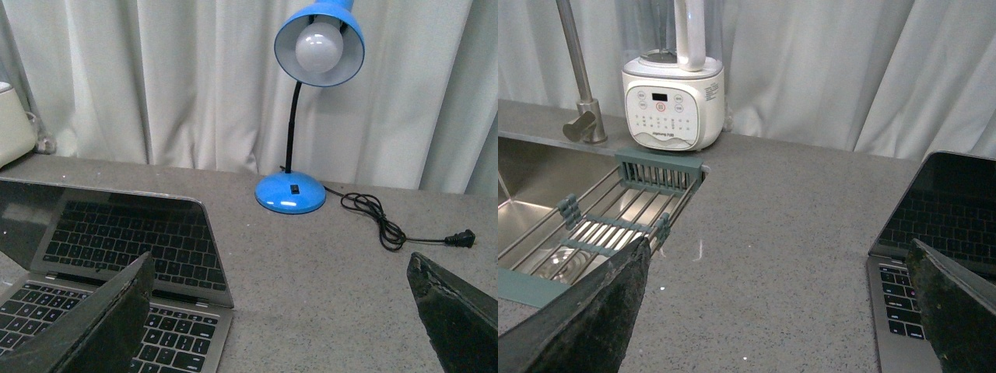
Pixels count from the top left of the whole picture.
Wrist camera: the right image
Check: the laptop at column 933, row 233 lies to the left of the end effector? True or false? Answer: false
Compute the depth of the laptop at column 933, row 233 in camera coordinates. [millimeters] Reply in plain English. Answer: It's roughly 390mm from the lens.
